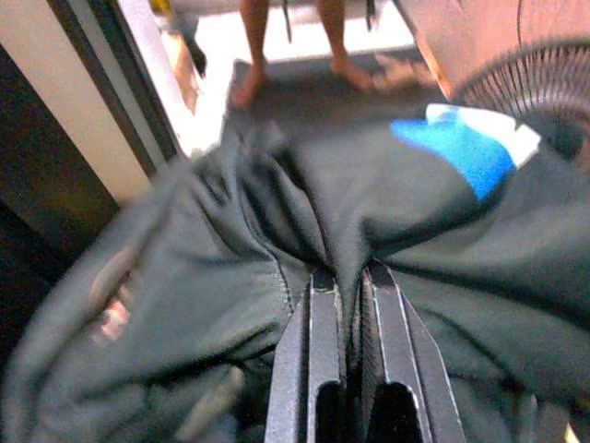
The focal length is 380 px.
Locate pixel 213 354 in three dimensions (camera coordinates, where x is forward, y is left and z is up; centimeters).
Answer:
(10.5, 2.4, -3.7)

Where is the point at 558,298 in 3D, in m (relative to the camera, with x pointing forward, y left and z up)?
(0.103, -0.070, -0.021)

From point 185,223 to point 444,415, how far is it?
0.10m

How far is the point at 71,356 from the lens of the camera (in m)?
0.11

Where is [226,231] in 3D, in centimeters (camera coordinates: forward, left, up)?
(12.1, 2.3, -0.4)

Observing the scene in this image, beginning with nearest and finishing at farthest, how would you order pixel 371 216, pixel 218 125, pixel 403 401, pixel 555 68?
pixel 403 401 < pixel 371 216 < pixel 555 68 < pixel 218 125

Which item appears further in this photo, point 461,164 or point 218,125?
point 218,125

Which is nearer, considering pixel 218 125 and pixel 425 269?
pixel 425 269

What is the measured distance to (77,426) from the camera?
99mm

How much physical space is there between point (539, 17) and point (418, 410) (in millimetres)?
995

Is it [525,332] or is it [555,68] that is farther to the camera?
[555,68]

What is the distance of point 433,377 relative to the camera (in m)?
0.07

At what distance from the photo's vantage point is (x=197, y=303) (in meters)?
0.11

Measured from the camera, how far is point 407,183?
102 millimetres

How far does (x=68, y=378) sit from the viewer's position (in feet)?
0.34

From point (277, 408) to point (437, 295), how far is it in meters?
0.06

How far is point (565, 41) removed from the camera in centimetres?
48.0

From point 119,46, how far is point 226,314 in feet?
3.18

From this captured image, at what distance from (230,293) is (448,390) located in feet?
0.22

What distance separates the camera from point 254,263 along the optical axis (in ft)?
0.38

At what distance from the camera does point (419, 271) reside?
0.11 metres

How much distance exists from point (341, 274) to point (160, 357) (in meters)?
0.06

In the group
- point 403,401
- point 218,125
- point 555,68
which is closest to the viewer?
point 403,401
